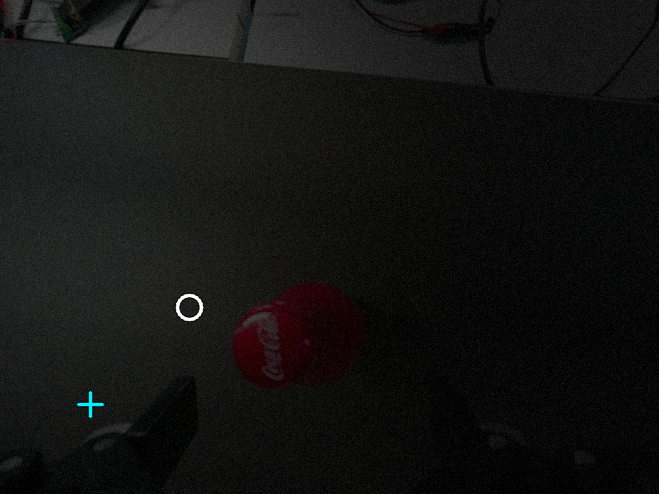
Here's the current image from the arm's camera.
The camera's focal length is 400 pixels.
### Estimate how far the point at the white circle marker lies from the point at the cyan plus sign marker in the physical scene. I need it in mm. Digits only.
109

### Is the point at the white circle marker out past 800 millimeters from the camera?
no

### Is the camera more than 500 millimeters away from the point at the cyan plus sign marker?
no

